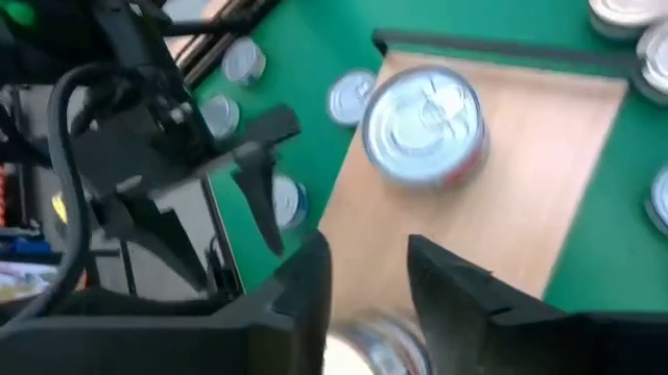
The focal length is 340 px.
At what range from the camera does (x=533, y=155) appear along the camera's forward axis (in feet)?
0.834

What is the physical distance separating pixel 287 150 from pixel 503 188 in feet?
1.247

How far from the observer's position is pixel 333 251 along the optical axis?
1.067 ft

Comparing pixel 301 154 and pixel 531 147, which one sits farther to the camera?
pixel 301 154

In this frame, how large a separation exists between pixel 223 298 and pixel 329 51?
43.7cm

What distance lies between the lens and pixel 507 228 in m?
0.254

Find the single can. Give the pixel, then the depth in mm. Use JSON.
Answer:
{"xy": [427, 124], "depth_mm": 239}

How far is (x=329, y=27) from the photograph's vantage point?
57.7cm

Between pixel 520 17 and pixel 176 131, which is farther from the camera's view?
pixel 520 17

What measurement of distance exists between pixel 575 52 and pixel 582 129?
54 millimetres

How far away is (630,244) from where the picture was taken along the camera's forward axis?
328mm

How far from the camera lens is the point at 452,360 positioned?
0.074 meters

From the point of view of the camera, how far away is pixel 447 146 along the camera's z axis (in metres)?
0.230

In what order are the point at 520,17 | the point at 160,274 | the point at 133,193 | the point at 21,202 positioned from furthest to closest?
1. the point at 21,202
2. the point at 160,274
3. the point at 520,17
4. the point at 133,193

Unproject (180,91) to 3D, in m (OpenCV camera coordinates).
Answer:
(-0.110, -0.068, 0.234)

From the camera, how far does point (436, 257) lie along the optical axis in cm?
8.5

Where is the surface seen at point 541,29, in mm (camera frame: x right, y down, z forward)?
(249, -196, 410)

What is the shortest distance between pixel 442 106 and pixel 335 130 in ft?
0.998
